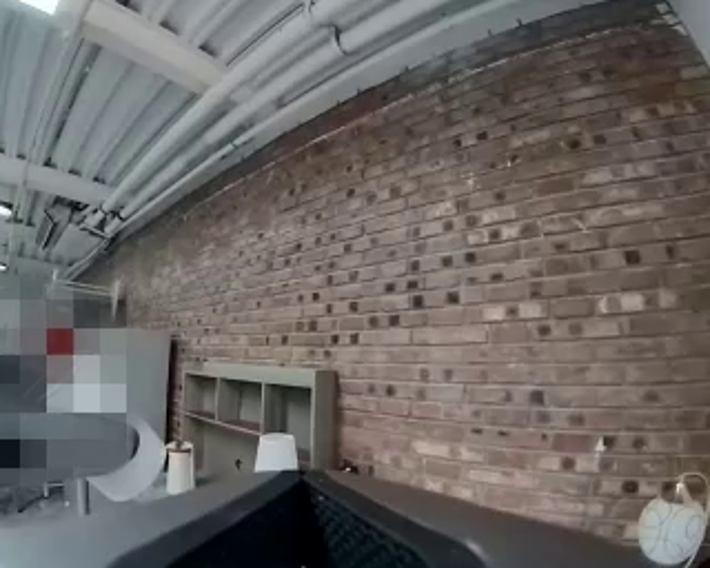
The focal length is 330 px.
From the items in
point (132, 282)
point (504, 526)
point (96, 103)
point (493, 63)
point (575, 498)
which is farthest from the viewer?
point (132, 282)

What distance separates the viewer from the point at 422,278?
1112 millimetres

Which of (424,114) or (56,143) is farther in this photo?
(56,143)

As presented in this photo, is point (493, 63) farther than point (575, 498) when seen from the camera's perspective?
Yes

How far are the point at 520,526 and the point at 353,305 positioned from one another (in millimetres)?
1176

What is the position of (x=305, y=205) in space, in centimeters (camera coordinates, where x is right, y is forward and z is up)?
(-22.0, 149.7, 35.9)

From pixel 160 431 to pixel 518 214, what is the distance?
2104mm

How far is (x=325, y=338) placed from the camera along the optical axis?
4.216 ft

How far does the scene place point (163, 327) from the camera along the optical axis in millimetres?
2098

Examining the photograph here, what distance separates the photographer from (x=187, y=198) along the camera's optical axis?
2243mm

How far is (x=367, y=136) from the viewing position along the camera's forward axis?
137.1 cm

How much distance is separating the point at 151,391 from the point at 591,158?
2.285 metres

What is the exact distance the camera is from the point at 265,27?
1392 mm

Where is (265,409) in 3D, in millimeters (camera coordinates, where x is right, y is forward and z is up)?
(-337, 1201, -482)

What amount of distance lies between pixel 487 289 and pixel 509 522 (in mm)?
983

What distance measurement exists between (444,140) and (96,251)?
383.5 centimetres

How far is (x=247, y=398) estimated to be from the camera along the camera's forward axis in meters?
1.415

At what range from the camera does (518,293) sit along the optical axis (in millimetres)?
936

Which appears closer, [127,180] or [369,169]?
[369,169]

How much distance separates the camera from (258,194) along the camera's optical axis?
1.726m

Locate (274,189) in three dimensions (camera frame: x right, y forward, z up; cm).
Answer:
(-40.3, 165.7, 48.7)

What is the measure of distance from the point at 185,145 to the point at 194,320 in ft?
3.571

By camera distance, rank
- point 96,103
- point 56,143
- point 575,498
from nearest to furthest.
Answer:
point 575,498 < point 96,103 < point 56,143
